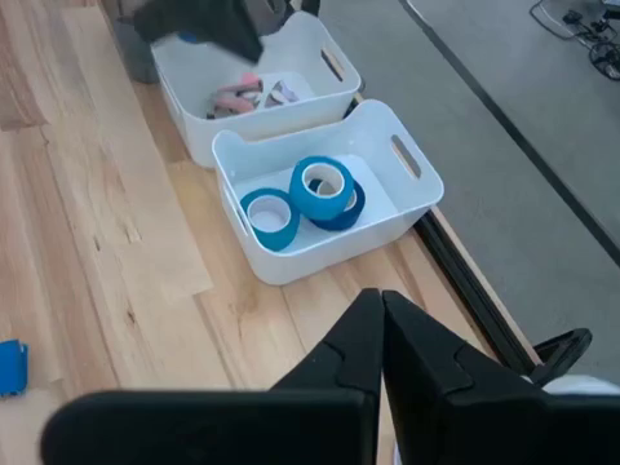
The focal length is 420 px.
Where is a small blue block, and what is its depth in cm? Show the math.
Position in the image: (7, 354)
Endpoints: (4, 341), (12, 394)
Span in the image = √((12 − 4)² + (394 − 341)²) = 54 px
Physical span ≈ 3.9 cm
Depth = focal length × physical span / span in the image = 420 × 3.9 / 54 = 30.3 cm
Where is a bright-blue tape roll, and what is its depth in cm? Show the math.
Position in the image: (273, 215)
Endpoints: (259, 189), (288, 244)
Span in the image = √((288 − 259)² + (244 − 189)²) = 62 px
Physical span ≈ 6.3 cm
Depth = focal length × physical span / span in the image = 420 × 6.3 / 62 = 42.7 cm
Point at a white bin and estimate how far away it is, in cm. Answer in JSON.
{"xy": [199, 69], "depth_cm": 47.2}
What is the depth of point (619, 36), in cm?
265.4
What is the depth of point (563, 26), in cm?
266.5
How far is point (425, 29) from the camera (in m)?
2.26
